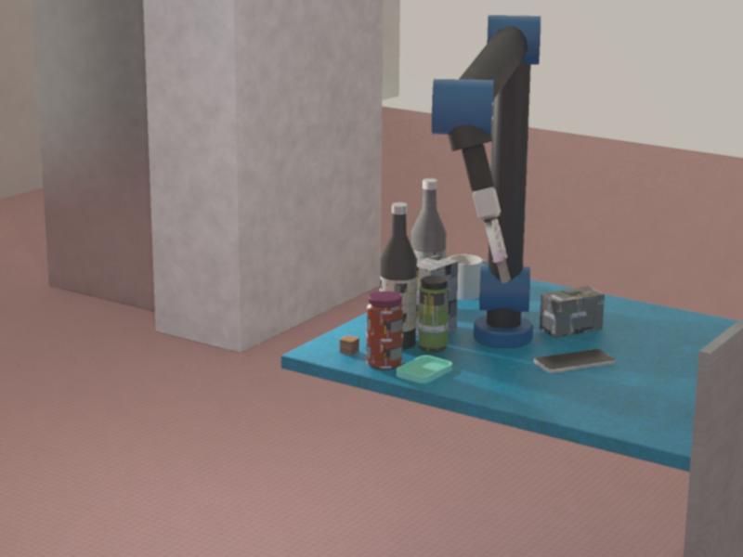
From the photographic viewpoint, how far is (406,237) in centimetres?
323.0

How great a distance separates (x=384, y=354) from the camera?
10.340 ft

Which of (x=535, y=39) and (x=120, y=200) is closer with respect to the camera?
(x=535, y=39)

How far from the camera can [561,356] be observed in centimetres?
322.7

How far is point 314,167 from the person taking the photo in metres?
5.212

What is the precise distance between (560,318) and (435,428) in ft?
4.020

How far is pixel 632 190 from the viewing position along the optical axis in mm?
6986

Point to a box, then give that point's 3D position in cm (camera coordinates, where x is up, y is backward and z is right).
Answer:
(571, 311), at (-7.0, -334.8, 42.2)

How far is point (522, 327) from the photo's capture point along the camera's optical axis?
3.310 meters

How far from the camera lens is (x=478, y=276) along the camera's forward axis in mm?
3580

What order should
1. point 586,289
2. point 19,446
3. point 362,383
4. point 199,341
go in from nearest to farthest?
point 362,383
point 586,289
point 19,446
point 199,341

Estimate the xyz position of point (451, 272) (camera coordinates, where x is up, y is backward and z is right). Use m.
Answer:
(0.013, -3.331, 0.169)

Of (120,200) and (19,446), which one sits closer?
(19,446)

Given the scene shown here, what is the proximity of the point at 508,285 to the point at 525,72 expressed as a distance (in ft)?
1.458

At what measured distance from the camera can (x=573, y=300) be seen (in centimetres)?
334.2

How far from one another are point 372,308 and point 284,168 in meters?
2.000

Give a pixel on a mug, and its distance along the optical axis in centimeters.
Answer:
(468, 276), 356.5 centimeters

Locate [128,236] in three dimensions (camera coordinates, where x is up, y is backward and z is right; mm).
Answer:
(144, -5391, -825)

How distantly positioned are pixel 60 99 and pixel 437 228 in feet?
7.798
